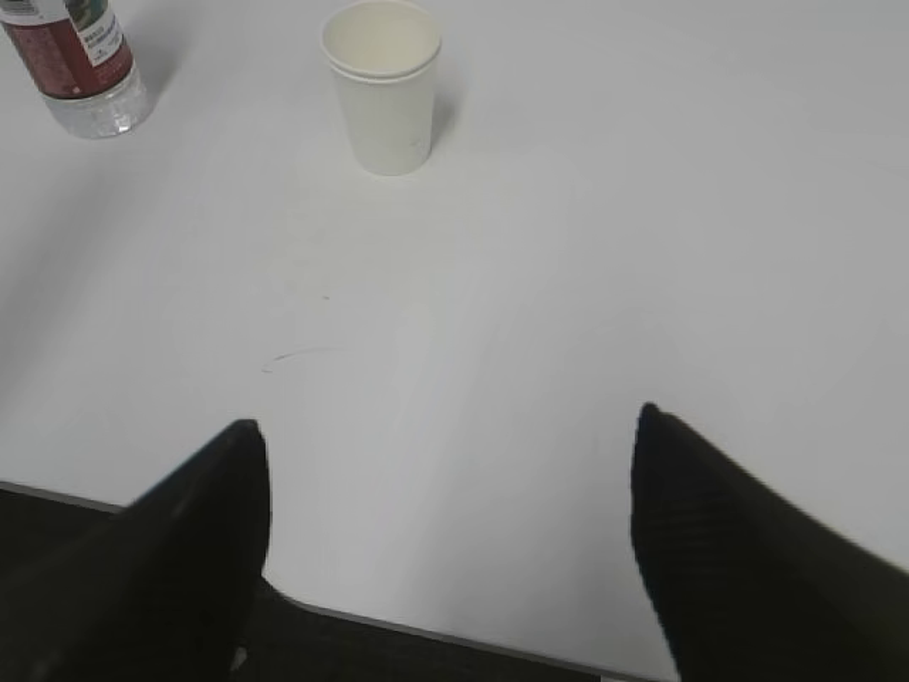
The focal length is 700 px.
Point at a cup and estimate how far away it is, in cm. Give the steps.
Location: (379, 43)
Endpoints: (339, 100), (435, 72)
Span in the image = √((435 − 339)² + (100 − 72)²) = 100 px
Actual span ≈ 6.0 cm
Distance from the camera = focal length × actual span ÷ span in the image = 700 × 6.0 ÷ 100 = 42.0 cm
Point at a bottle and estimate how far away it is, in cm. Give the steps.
Location: (71, 43)
Endpoints: (34, 80), (123, 35)
Span in the image = √((123 − 34)² + (80 − 35)²) = 100 px
Actual span ≈ 6.2 cm
Distance from the camera = focal length × actual span ÷ span in the image = 700 × 6.2 ÷ 100 = 43.4 cm
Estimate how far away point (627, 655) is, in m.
0.314
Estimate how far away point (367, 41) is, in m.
0.433
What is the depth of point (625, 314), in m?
0.415
